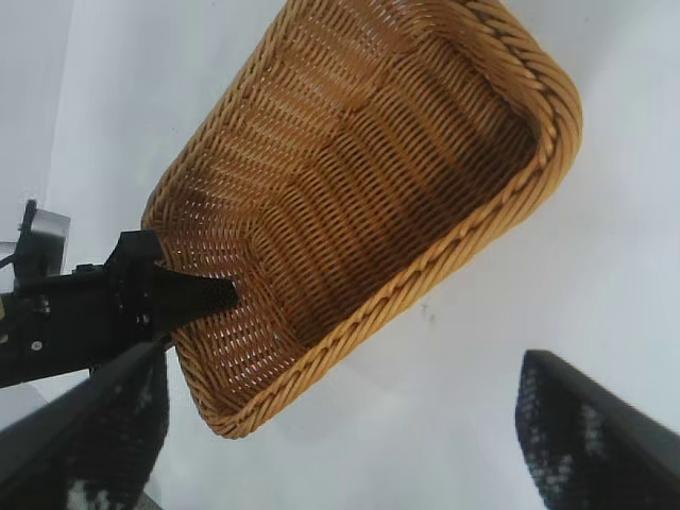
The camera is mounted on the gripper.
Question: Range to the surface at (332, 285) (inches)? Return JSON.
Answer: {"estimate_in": 15.1}

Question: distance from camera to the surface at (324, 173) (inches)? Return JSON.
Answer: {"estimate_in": 15.4}

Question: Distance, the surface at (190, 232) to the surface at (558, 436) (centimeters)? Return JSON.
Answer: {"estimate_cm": 32.6}

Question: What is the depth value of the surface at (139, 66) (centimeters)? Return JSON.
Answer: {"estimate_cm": 55.1}

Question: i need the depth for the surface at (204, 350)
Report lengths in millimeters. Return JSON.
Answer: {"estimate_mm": 360}

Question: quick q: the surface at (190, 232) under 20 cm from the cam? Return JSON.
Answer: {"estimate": false}

